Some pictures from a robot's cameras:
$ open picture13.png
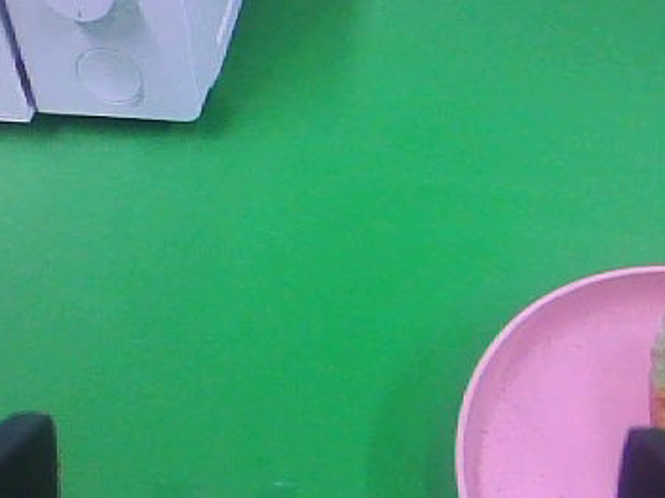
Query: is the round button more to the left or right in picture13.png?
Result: Left.
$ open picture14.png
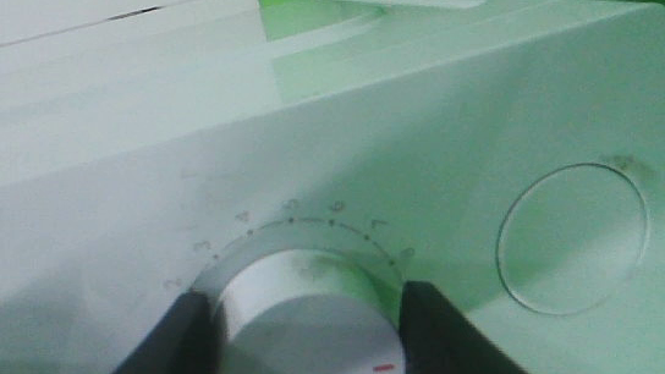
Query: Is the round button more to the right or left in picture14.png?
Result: Right.
